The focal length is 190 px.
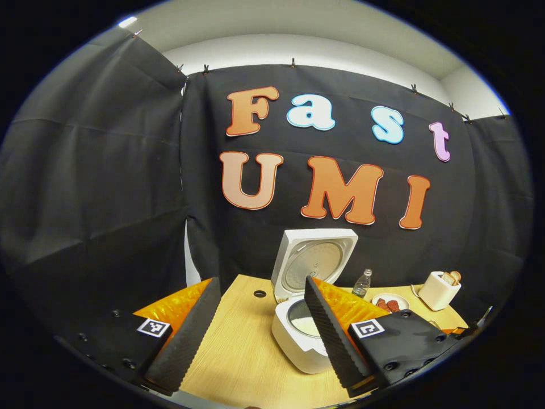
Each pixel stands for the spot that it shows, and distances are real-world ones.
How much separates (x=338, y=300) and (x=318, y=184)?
2.376ft

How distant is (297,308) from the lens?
0.459 metres

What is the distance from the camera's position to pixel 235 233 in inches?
36.67

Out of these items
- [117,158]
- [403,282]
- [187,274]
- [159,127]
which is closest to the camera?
[117,158]

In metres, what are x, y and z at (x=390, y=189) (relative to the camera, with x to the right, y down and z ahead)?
(0.563, -0.083, 0.732)

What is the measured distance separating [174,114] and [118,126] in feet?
1.400

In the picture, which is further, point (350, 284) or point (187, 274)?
point (187, 274)

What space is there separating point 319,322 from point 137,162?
0.794m

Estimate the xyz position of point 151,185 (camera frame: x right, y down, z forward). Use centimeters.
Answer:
(-52.8, -9.8, 66.2)

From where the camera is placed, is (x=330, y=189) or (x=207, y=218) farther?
(x=207, y=218)

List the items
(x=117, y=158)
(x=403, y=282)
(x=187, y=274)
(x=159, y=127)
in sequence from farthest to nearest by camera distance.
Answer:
(x=187, y=274) > (x=403, y=282) > (x=159, y=127) > (x=117, y=158)

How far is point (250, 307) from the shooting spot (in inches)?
24.17

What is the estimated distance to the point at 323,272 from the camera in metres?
0.487

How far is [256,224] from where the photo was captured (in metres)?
0.887

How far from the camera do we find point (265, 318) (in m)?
0.552

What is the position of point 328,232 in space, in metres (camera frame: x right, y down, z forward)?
(0.149, 0.081, 0.454)

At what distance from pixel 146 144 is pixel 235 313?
0.867m

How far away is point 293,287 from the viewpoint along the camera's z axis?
0.463 m

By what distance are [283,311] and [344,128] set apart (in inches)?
33.73

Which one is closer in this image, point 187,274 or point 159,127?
point 159,127

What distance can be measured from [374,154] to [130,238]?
1121mm

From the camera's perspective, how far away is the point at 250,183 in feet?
2.814

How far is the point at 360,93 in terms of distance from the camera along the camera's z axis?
68.5 cm
